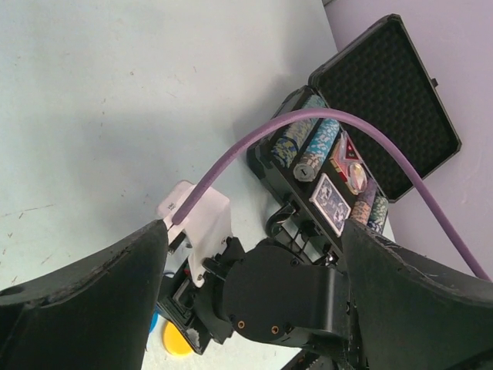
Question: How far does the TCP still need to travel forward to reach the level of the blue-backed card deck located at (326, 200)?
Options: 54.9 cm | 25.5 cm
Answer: 25.5 cm

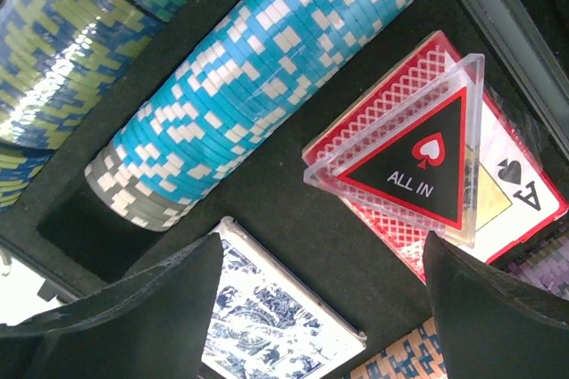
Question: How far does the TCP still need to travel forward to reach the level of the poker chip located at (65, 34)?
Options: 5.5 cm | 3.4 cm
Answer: 3.4 cm

